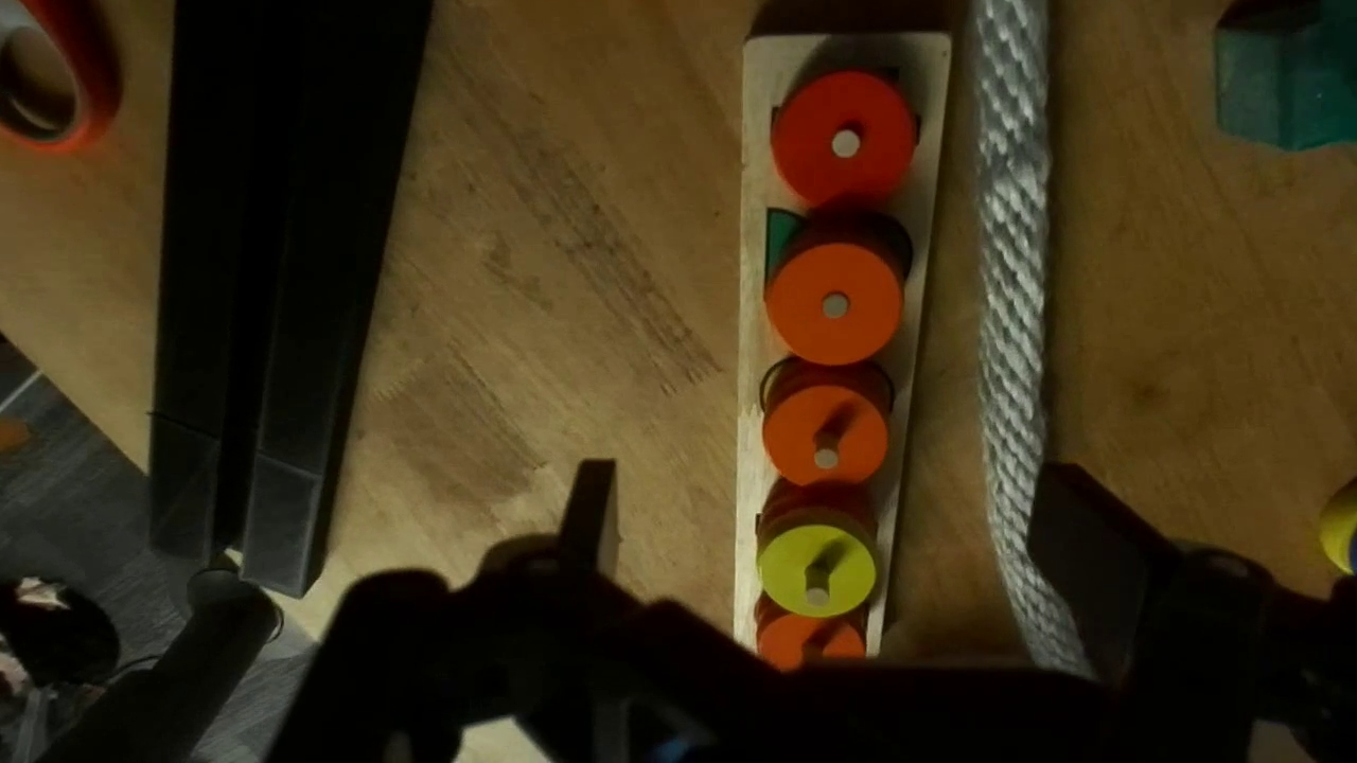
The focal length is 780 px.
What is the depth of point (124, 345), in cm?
28.1
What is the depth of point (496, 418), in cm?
27.4
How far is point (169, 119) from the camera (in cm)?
23.2
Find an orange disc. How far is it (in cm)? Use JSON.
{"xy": [845, 134], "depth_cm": 19.7}
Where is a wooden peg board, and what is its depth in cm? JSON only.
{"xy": [785, 59], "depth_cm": 20.2}
